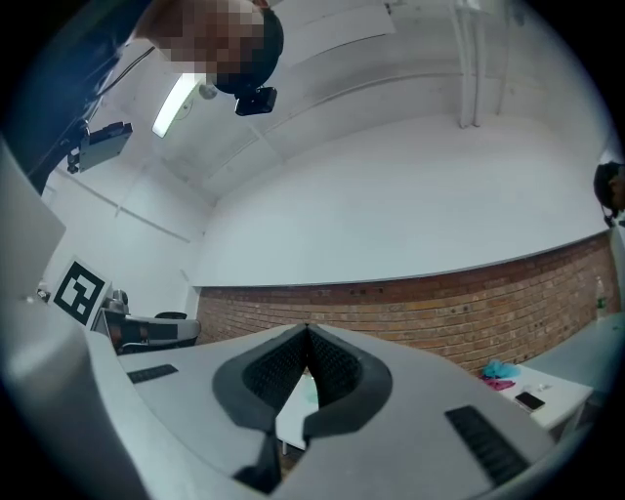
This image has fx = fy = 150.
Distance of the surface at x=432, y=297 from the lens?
72.6 cm

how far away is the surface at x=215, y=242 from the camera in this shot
195.9 cm

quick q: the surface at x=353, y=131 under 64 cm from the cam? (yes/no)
No

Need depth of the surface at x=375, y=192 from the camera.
102.3 cm

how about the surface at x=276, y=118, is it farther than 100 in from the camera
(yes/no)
No

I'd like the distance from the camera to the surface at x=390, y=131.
120.0 cm

